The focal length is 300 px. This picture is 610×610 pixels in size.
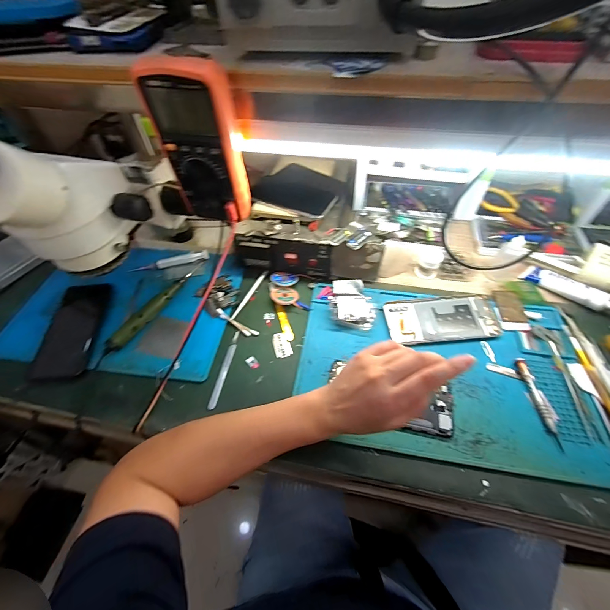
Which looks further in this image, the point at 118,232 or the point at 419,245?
the point at 419,245

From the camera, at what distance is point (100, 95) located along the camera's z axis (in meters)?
0.45

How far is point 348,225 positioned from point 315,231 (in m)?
0.05

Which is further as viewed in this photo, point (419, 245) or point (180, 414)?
point (419, 245)

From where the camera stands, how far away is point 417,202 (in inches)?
24.88

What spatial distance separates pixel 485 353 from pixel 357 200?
0.37 meters

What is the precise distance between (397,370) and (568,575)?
1234mm

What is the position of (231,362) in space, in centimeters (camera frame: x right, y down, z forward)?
(-10.6, 8.4, 43.5)

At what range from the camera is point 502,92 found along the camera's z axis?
0.28 meters

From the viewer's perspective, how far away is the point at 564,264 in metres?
0.48

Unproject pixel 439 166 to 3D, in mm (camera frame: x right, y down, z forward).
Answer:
(249, -256, 556)

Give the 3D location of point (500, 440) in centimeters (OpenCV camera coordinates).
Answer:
(23.3, 16.1, 35.7)

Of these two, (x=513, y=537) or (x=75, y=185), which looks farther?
(x=513, y=537)

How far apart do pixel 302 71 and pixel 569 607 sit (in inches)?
60.71

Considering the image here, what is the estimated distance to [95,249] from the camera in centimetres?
36.0

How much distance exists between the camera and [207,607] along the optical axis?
817 mm

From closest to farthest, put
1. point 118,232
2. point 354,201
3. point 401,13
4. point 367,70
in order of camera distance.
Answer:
point 401,13 → point 367,70 → point 118,232 → point 354,201

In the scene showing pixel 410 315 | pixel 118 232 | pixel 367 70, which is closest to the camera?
pixel 367 70

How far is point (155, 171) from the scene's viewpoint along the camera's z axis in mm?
438

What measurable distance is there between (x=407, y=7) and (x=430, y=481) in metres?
0.43

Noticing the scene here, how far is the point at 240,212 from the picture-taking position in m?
0.41

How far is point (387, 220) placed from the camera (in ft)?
2.05

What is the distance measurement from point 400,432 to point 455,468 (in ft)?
0.22
